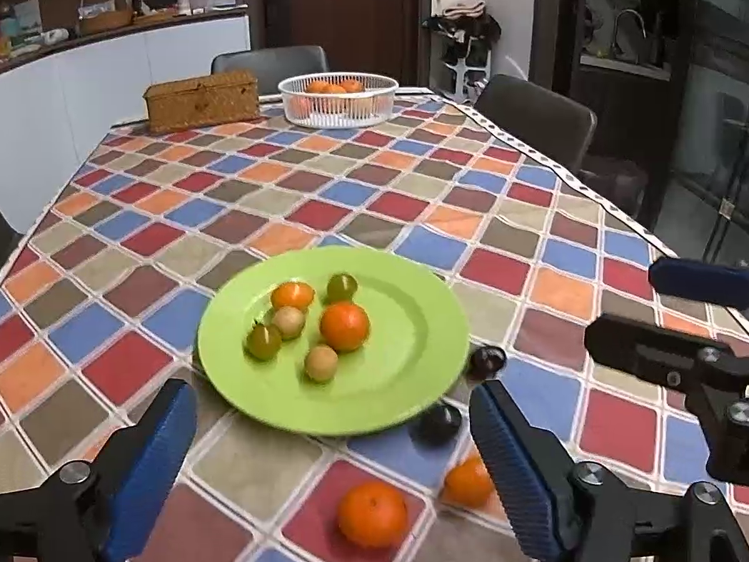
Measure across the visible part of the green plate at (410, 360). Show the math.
Real size ≈ 21.1 cm
Edge pixels: (197, 341), (468, 341)
Apparent size = 468 - 197 = 271 px
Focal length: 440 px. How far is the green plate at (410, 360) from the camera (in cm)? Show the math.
Depth = focal length · real size / apparent size = 440 · 21.1 / 271 = 34.3 cm
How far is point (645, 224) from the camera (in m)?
1.307
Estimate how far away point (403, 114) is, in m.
0.924
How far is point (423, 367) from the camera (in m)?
0.313
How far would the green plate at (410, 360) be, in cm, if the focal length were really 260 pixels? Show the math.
Depth = focal length · real size / apparent size = 260 · 21.1 / 271 = 20.2 cm
